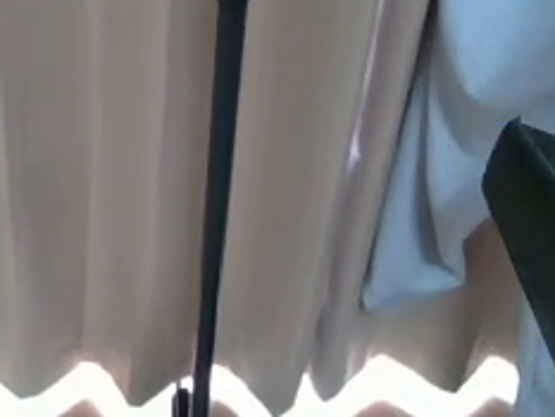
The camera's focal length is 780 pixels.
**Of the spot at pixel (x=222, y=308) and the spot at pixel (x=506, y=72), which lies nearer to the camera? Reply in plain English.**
The spot at pixel (x=506, y=72) is closer to the camera.

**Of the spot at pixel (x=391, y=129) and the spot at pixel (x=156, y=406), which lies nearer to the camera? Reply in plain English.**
The spot at pixel (x=391, y=129) is closer to the camera.

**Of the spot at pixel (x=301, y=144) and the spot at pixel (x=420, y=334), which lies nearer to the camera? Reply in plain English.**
The spot at pixel (x=301, y=144) is closer to the camera.

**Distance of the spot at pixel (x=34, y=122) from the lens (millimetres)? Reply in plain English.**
839 millimeters, roughly.

